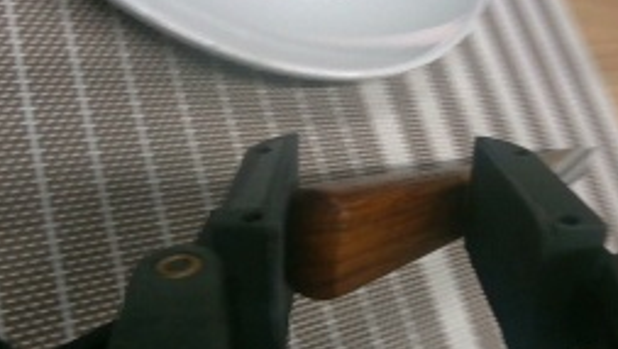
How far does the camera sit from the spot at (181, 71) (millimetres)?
Approximately 156 mm.
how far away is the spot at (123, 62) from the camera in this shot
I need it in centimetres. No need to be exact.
It's roughly 15 cm from the lens.
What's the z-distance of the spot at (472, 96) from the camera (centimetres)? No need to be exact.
21 cm or so.
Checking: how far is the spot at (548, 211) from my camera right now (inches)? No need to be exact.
Depth: 3 in.
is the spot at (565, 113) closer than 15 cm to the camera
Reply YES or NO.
NO
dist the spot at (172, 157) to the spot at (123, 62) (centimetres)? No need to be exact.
It's about 3 cm.
